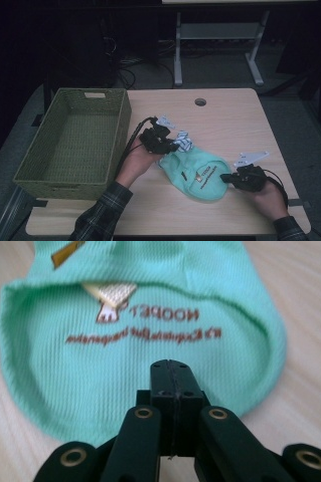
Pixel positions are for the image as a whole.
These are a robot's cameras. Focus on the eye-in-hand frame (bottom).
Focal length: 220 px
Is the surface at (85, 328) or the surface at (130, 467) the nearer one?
The surface at (130, 467)
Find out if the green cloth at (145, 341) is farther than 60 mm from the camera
Yep
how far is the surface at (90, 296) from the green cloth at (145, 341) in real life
54 mm
